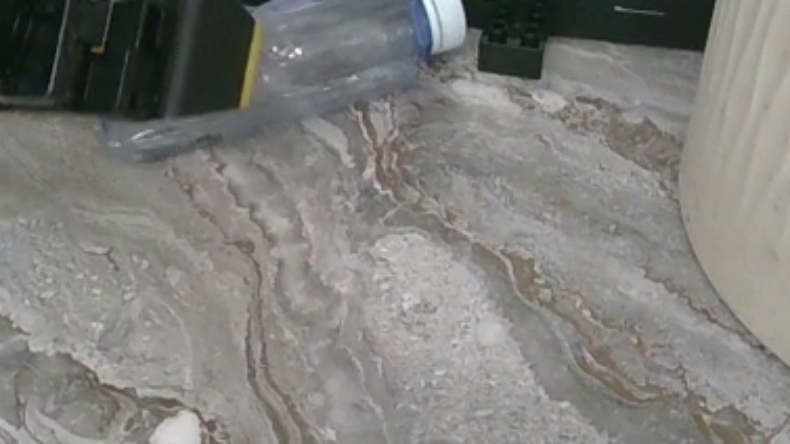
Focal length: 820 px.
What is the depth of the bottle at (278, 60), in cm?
39.3
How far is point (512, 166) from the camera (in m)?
0.374
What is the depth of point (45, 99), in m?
0.289
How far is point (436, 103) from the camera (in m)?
0.405
